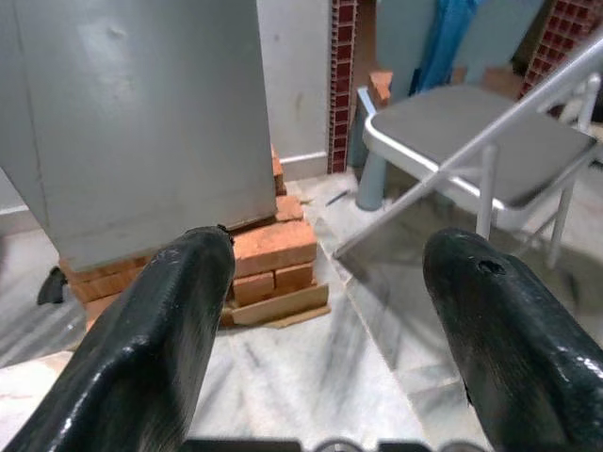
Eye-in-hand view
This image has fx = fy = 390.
For pixel (453, 309) versus pixel (350, 314), the deeper object is pixel (350, 314).
From the viewpoint of this photo, pixel (55, 301) is 98.2 cm away.
The camera sees pixel (231, 361) at a depth of 84.8 cm.
